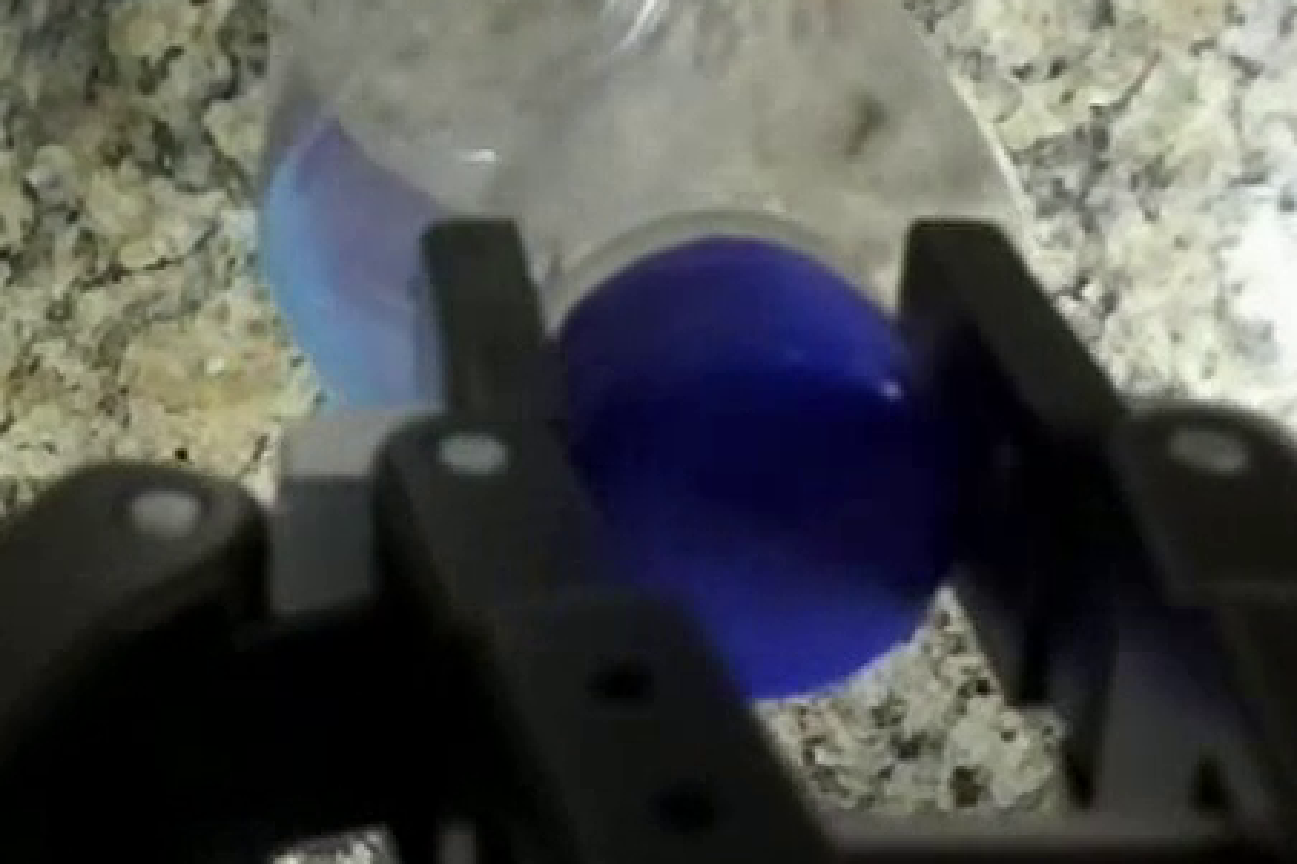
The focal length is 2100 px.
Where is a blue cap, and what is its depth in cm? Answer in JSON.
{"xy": [753, 437], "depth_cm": 14.3}
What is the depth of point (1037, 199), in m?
0.333
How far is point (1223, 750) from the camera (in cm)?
9.9
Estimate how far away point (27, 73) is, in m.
0.324
